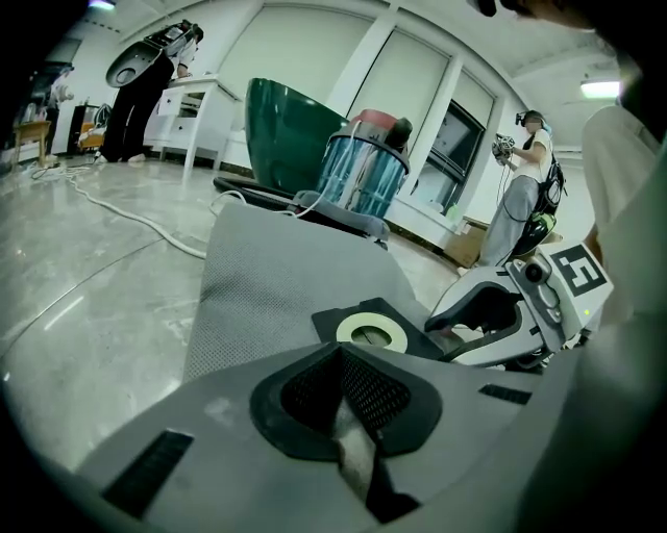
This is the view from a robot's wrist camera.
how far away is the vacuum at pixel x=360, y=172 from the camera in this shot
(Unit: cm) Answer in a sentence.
The camera sees the vacuum at pixel x=360, y=172 at a depth of 43.8 cm.
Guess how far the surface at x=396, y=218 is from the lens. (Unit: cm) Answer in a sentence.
Relative to the camera, the surface at x=396, y=218 sits at a depth of 154.5 cm.
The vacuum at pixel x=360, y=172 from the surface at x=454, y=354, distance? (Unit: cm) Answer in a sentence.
As the crow flies, the vacuum at pixel x=360, y=172 to the surface at x=454, y=354 is 49.5 cm.
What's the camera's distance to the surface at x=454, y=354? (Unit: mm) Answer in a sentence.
The z-distance from the camera to the surface at x=454, y=354 is 100 mm.
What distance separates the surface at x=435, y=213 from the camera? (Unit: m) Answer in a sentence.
The distance between the lens and the surface at x=435, y=213 is 1.519 m.
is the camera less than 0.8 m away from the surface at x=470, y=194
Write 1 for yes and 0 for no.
0
